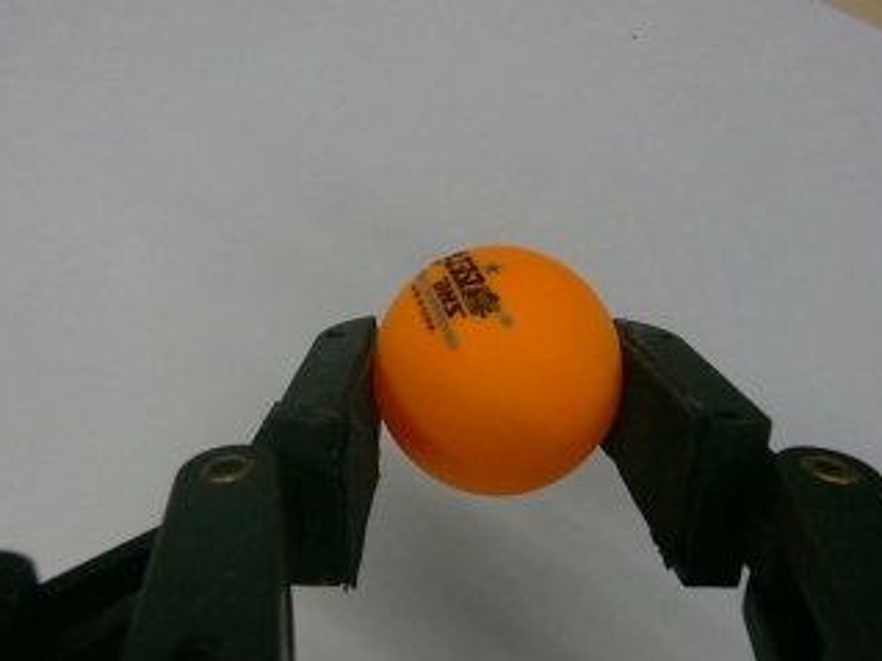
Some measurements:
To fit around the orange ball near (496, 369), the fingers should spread 3.2 centimeters.
